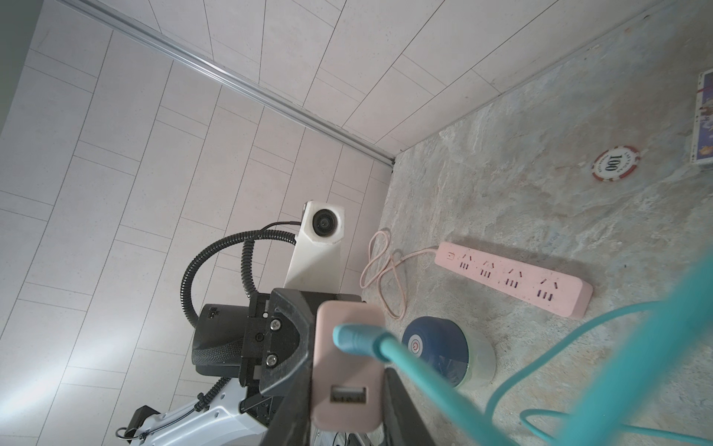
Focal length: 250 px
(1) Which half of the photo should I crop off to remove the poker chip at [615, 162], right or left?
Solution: right
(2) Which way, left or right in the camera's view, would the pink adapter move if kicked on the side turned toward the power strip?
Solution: left
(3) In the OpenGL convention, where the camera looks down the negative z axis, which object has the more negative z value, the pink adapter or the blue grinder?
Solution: the blue grinder
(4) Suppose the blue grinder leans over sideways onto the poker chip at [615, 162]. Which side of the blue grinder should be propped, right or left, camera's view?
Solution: right
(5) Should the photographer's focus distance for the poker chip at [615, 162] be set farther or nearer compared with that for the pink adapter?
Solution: farther
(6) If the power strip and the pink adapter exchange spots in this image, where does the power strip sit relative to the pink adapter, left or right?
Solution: left
